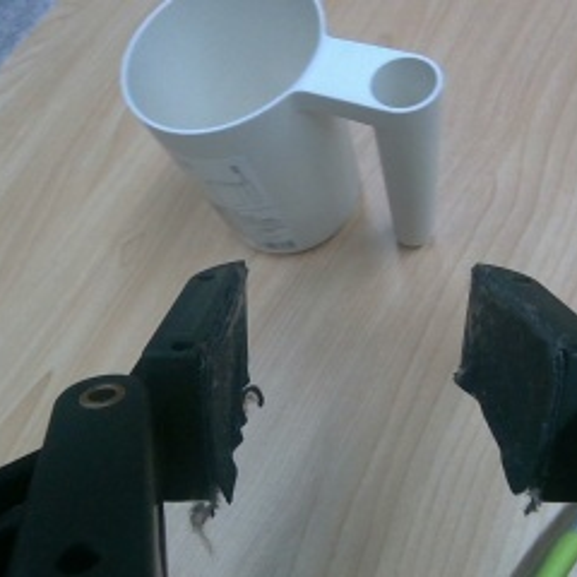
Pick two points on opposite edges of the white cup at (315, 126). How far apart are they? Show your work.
True size: about 9.4 cm
Edge pixels: (147, 126), (438, 126)
Apparent size = 438 - 147 = 291 px
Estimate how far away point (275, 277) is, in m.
0.248
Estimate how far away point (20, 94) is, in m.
0.343
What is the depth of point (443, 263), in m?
0.232
